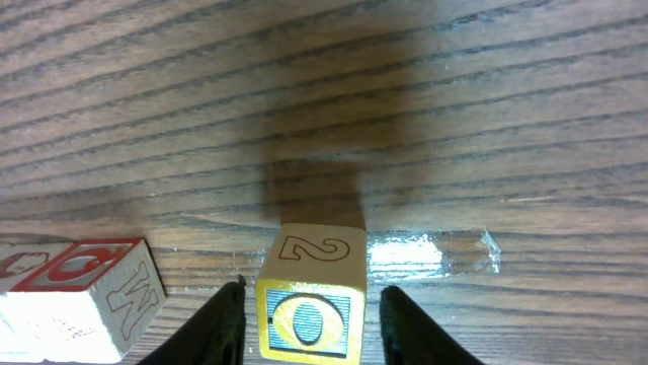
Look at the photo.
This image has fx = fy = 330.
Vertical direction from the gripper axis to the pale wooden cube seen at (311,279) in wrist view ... up
